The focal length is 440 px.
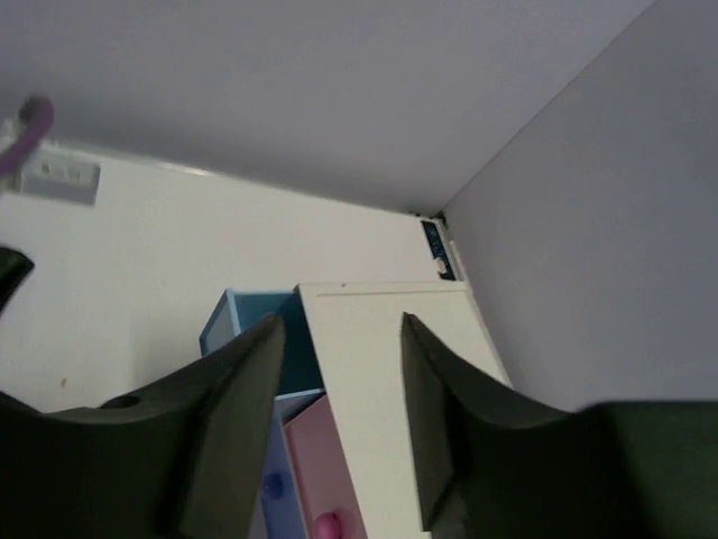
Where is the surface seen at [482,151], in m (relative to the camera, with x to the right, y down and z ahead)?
(0.188, -0.191, 0.668)

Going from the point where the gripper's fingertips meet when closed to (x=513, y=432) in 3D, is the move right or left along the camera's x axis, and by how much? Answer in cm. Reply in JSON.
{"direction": "right", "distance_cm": 2.2}

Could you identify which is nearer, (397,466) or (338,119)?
(397,466)

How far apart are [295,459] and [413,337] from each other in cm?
23.6

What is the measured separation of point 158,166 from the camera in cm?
50.1

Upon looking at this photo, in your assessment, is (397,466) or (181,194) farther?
(181,194)

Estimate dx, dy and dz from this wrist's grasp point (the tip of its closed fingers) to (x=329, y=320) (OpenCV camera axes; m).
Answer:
(-0.015, 0.014, 0.155)

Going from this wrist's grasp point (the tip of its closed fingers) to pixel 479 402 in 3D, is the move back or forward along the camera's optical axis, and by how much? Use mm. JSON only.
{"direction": "back", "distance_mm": 71}

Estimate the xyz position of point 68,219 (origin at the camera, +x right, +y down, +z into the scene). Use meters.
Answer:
(-0.277, -0.054, 0.415)

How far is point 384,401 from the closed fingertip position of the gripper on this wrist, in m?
0.160

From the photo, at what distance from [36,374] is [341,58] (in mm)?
421

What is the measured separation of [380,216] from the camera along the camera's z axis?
2.171 feet

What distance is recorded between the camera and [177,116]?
50.6 cm

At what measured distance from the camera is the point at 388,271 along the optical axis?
605 millimetres

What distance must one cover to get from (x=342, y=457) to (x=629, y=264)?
1.341ft

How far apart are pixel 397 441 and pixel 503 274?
1.388ft

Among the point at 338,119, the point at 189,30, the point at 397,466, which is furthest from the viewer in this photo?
the point at 338,119

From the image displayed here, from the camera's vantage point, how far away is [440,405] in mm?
81

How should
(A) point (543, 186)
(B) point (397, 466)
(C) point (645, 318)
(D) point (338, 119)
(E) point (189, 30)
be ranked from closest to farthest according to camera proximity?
(B) point (397, 466) < (E) point (189, 30) < (C) point (645, 318) < (D) point (338, 119) < (A) point (543, 186)

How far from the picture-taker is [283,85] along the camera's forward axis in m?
0.501

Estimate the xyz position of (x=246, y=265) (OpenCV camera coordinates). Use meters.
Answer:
(-0.126, -0.012, 0.491)

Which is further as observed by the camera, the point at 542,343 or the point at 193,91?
the point at 542,343

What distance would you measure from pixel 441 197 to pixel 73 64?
1.755 ft

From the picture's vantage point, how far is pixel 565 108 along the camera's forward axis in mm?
579

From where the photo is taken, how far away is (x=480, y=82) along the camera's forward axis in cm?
55.4

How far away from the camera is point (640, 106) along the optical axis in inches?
19.62

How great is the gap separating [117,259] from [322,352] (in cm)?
25.3
